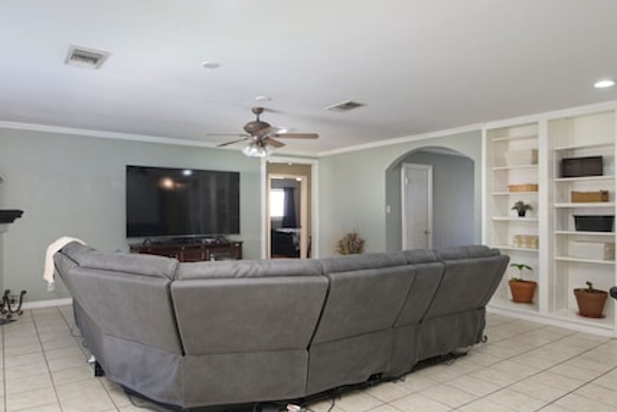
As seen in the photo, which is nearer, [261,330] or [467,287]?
[261,330]

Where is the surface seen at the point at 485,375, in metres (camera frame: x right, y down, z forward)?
(1.37, 1.33, 3.51)

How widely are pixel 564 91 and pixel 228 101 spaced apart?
322cm

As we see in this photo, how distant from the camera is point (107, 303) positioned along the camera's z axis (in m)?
2.65

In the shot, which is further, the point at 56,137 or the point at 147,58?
the point at 56,137

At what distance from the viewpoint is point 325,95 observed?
165 inches

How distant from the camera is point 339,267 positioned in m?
2.73

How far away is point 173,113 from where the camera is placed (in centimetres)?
480

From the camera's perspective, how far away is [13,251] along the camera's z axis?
5198mm

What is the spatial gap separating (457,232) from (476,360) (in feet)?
15.9

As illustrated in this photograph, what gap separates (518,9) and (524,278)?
13.6 ft

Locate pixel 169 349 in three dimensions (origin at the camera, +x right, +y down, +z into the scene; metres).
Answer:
(-0.85, 0.87, 2.58)

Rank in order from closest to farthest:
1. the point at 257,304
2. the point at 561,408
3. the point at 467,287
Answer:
1. the point at 257,304
2. the point at 561,408
3. the point at 467,287

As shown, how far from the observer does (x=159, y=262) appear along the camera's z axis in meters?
2.48

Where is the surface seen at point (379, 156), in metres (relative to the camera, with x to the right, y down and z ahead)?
(1.14, -0.82, 7.16)

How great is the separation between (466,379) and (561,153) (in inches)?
127

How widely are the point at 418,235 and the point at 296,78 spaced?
4.81 m

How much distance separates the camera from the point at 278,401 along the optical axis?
277cm

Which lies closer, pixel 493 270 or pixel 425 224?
pixel 493 270

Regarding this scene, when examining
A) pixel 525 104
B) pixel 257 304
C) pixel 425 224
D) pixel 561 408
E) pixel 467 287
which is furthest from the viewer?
pixel 425 224

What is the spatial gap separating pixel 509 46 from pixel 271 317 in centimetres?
241

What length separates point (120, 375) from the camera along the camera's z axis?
9.40ft

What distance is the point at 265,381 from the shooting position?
2.69m
